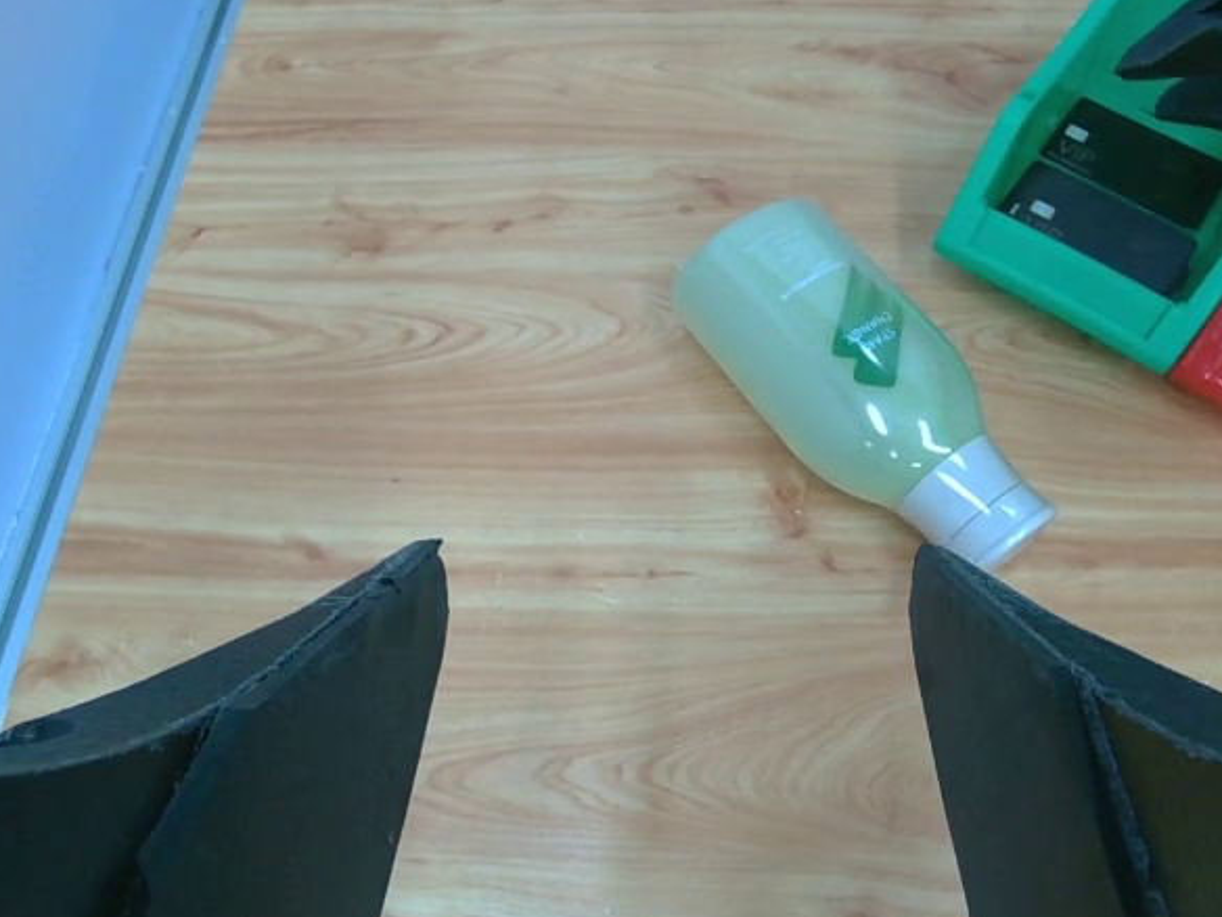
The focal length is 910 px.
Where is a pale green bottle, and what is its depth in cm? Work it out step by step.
Position in the image: (827, 346)
Edges: (716, 237), (1018, 548)
Span in the image = √((1018 - 716)² + (548 - 237)²) = 434 px
Physical span ≈ 17.8 cm
Depth = focal length × physical span / span in the image = 910 × 17.8 / 434 = 37.3 cm
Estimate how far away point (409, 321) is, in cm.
44.6
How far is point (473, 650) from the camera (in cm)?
37.6
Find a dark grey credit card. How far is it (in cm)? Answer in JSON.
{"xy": [1103, 147], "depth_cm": 48.2}
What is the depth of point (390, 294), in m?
0.453
